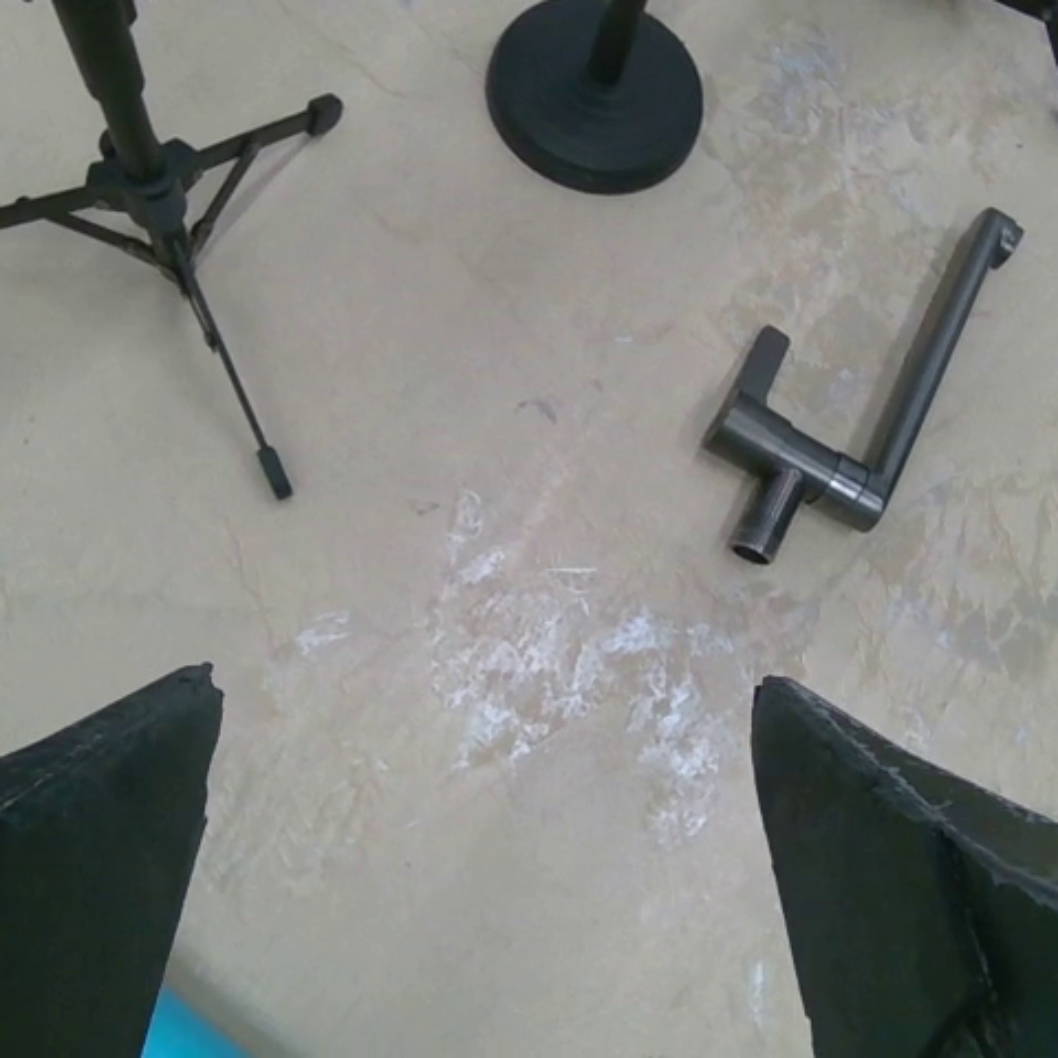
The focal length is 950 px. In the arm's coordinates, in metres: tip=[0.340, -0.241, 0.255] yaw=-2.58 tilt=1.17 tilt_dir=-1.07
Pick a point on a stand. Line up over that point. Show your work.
Stand: pixel (589, 82)
Spot straight below the gripper: (425, 787)
Gap right in the picture ≈ 0.064 m
Gap up in the picture ≈ 0.332 m
Picture right, in the arm's axes = (cos(yaw), sin(yaw)) = (cos(-2.58), sin(-2.58)) = (-0.846, -0.533)
Picture up, in the arm's axes = (-sin(yaw), cos(yaw)) = (0.533, -0.846)
Move = gap right × picture right + gap up × picture up = 0.064 × (-0.846, -0.533) + 0.332 × (0.533, -0.846) = (0.123, -0.315) m
Goal = tip + move = (0.340, -0.241) + (0.123, -0.315) = (0.463, -0.556) m
Distance to move = √(0.123² + (-0.315)²) = 0.338 m
Lined up before the move (within 0.02 m)? 0.338 ≥ 0.02, so no
